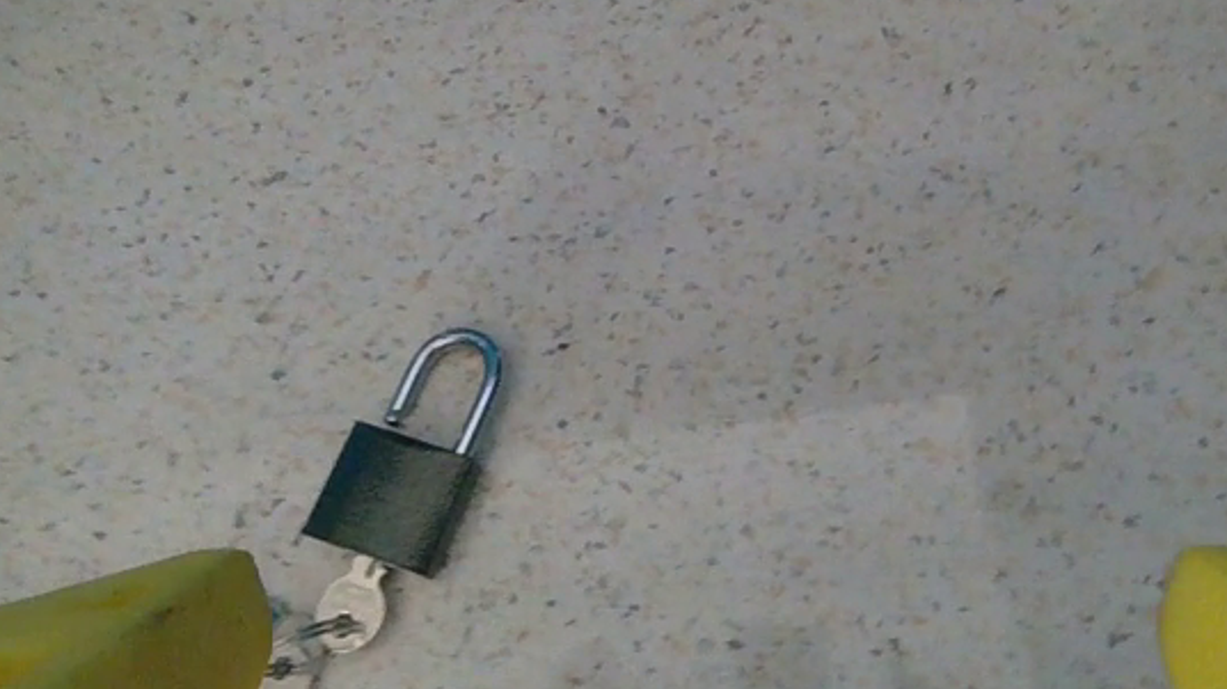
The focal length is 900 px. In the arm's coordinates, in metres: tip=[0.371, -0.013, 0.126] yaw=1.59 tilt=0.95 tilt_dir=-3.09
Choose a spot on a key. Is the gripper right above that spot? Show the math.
Key: at (358, 612)
Spot straight below the gripper: (737, 669)
Gap right in the picture ≈ -0.085 m
Gap up in the picture ≈ 0.012 m
Picture right, in the arm's axes = (cos(yaw), sin(yaw)) = (cos(1.59), sin(1.59)) = (-0.019, 1.000)
Picture up, in the arm's axes = (-sin(yaw), cos(yaw)) = (-1.000, -0.019)
Move = gap right × picture right + gap up × picture up = -0.085 × (-0.019, 1.000) + 0.012 × (-1.000, -0.019) = (-0.010, -0.085) m
Target = tip + move = (0.371, -0.013) + (-0.010, -0.085) = (0.361, -0.098) m
Length of the move = √((-0.010)² + (-0.085)²) = 0.086 m
Lined up (within 0.02 m)? 0.086 ≥ 0.02, so no
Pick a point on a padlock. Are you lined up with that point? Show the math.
Padlock: at (390, 495)
Spot straight below the gripper: (737, 669)
Gap right in the picture ≈ -0.078 m
Gap up in the picture ≈ 0.036 m
Picture right, in the arm's axes = (cos(yaw), sin(yaw)) = (cos(1.59), sin(1.59)) = (-0.019, 1.000)
Picture up, in the arm's axes = (-sin(yaw), cos(yaw)) = (-1.000, -0.019)
Move = gap right × picture right + gap up × picture up = -0.078 × (-0.019, 1.000) + 0.036 × (-1.000, -0.019) = (-0.035, -0.079) m
Target = tip + move = (0.371, -0.013) + (-0.035, -0.079) = (0.336, -0.092) m
Length of the move = √((-0.035)² + (-0.079)²) = 0.086 m
Lined up (within 0.02 m)? 0.086 ≥ 0.02, so no
